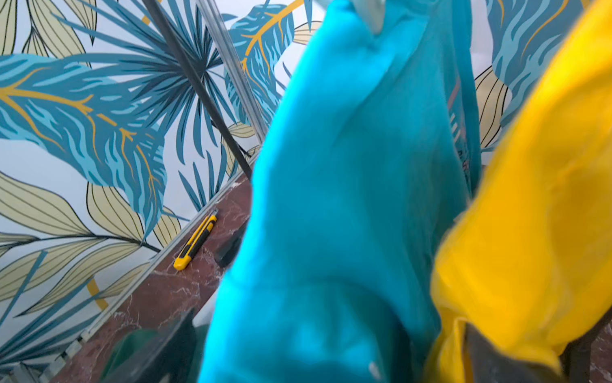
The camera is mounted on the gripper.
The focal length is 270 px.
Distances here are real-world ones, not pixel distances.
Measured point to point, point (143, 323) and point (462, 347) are 634 mm apart.
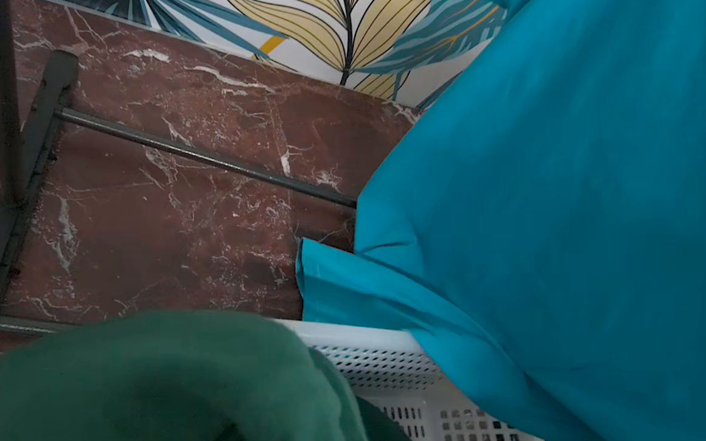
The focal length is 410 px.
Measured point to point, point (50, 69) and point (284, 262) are 309 mm apart.
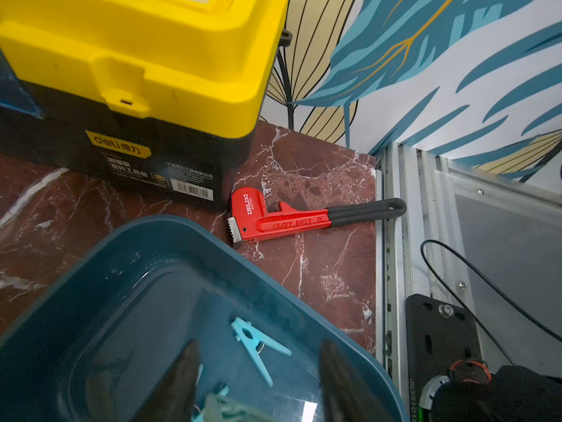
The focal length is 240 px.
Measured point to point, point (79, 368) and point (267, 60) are 254 mm apart.
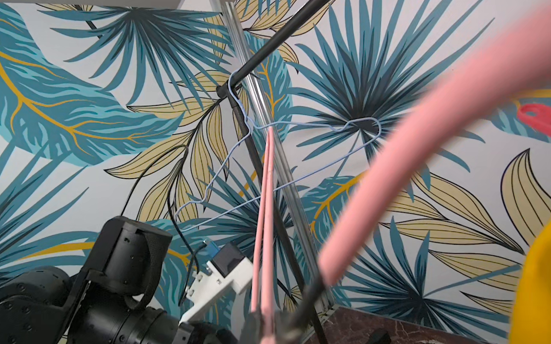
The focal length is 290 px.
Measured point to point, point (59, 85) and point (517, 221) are 929 mm apart.
